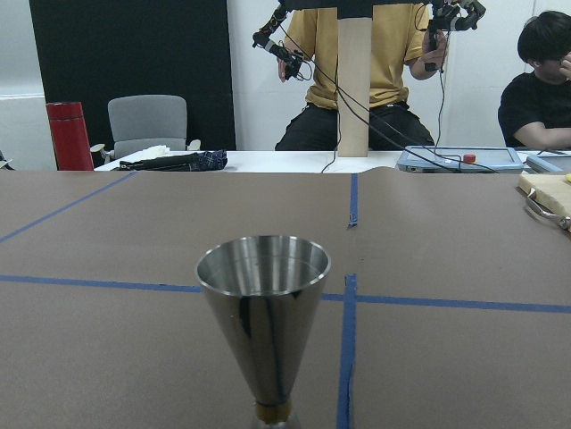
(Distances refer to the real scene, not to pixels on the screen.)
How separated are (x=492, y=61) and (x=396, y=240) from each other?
2318 millimetres

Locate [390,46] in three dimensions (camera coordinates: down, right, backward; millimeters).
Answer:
(-654, 402, -1597)

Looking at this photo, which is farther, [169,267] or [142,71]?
[142,71]

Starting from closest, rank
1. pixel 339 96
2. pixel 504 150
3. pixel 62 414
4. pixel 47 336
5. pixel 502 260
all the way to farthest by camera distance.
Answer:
pixel 62 414
pixel 47 336
pixel 502 260
pixel 504 150
pixel 339 96

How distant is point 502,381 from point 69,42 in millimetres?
2806

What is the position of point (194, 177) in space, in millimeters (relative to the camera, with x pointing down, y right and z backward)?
(-69, -159, -724)

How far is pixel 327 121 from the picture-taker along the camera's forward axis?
1.616 metres

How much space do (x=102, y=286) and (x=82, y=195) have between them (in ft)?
1.076

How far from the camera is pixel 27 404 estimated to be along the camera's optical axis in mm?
243

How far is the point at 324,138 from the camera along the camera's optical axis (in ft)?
5.203

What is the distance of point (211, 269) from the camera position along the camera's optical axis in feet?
0.520

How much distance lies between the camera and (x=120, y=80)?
2458mm

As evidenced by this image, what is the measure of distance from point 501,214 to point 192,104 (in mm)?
2231

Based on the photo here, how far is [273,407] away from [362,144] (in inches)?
46.41

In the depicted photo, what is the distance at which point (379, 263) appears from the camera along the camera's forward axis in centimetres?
39.7

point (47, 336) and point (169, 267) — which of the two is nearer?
point (47, 336)

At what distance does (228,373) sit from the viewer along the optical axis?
263mm

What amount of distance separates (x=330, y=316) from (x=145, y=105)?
2313mm

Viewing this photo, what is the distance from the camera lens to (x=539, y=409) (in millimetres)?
226

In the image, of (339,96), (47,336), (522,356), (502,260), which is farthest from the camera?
(339,96)

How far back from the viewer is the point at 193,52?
2.382 metres

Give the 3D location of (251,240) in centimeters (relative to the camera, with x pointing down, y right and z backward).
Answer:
(1.0, -1.4, -16.8)
